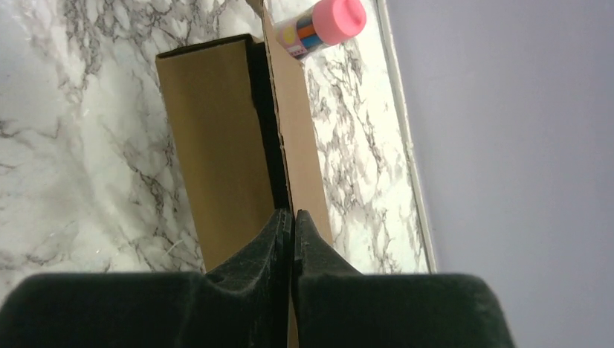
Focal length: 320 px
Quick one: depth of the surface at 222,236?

Estimated at 20.3 cm.

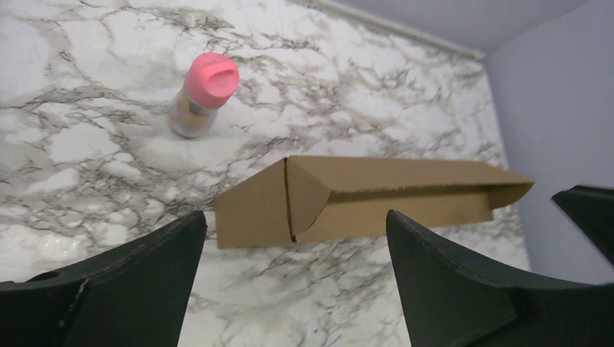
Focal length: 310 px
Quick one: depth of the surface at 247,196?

Estimated at 27.9 cm.

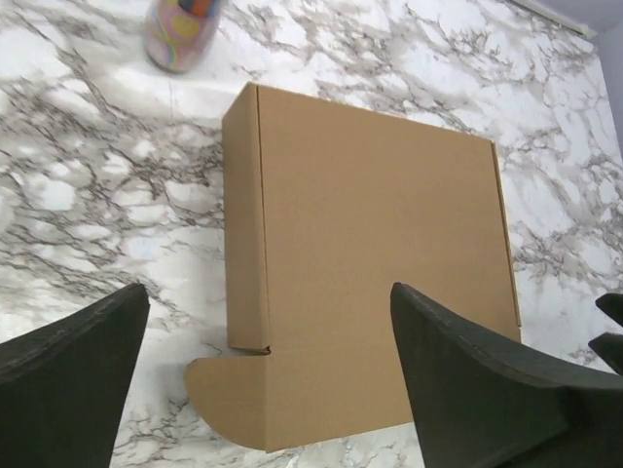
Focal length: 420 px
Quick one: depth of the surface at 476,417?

Estimated at 8.6 cm.

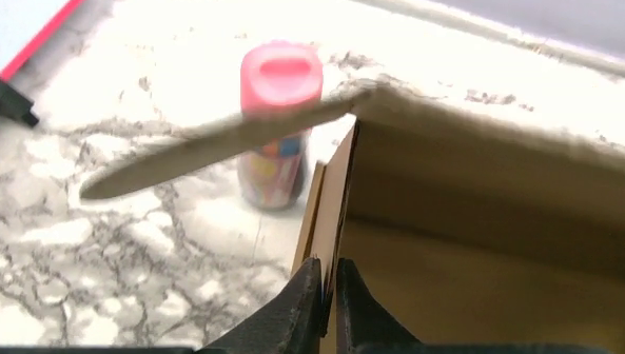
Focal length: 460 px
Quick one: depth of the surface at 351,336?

Estimated at 8.1 cm.

